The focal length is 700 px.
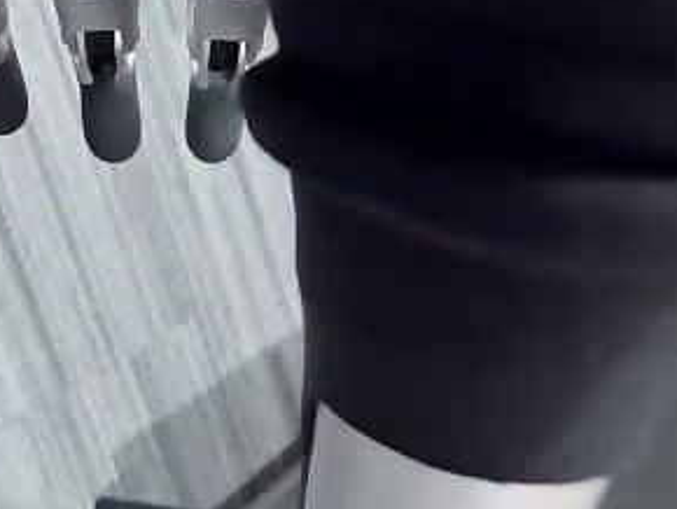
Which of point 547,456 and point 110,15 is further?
point 110,15

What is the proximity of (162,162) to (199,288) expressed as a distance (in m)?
0.165

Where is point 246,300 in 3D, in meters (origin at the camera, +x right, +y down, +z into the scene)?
(-0.124, 0.061, 0.933)

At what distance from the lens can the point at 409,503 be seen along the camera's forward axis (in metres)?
0.075

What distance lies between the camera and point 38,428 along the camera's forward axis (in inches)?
27.67

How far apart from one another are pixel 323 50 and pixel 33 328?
720 mm

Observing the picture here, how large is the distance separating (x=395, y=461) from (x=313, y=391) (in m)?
0.012

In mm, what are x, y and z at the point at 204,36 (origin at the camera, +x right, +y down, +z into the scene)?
(-29, -47, 147)

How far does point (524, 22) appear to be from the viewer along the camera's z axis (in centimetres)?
5.4

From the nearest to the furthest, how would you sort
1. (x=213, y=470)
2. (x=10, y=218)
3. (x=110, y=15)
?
1. (x=110, y=15)
2. (x=10, y=218)
3. (x=213, y=470)

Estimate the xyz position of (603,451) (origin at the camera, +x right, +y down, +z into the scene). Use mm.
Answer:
(25, 19, 72)

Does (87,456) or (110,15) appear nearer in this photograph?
(110,15)

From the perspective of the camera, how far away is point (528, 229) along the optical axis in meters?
0.058

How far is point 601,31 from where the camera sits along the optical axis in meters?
0.053

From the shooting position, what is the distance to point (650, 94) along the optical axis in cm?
5.4

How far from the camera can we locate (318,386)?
0.077 m

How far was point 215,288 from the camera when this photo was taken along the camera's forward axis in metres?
0.895

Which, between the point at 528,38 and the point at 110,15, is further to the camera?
the point at 110,15

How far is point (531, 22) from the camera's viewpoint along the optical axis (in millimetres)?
53

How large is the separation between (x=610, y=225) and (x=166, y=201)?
2.691ft

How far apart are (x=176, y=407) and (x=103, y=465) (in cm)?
11.3

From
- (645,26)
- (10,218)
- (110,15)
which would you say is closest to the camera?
(645,26)
